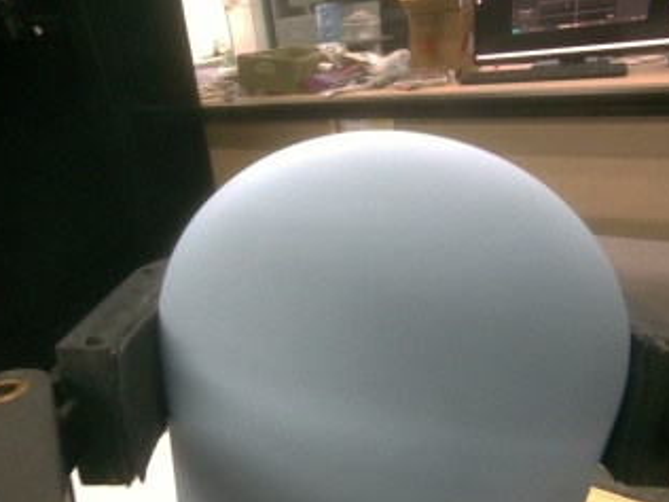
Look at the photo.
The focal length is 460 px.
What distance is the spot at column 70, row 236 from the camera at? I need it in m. 1.20 m
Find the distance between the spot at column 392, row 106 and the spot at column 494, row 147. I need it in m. 0.58 m
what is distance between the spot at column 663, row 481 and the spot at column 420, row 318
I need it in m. 0.05 m
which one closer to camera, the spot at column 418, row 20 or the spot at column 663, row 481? The spot at column 663, row 481
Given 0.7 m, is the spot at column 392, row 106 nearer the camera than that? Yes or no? No
